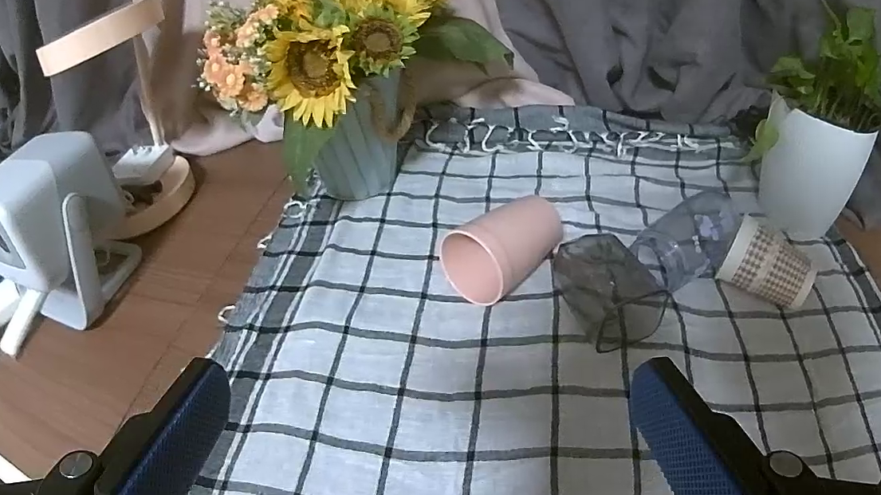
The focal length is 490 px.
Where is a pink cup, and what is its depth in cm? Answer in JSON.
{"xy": [495, 251], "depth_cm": 40.1}
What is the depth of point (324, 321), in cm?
43.5
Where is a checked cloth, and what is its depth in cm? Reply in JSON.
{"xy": [428, 474], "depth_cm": 31.4}
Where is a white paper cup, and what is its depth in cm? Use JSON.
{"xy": [761, 261], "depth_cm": 37.4}
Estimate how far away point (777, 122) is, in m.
0.424
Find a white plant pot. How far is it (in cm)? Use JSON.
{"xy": [809, 175], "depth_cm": 41.1}
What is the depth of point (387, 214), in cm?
56.3
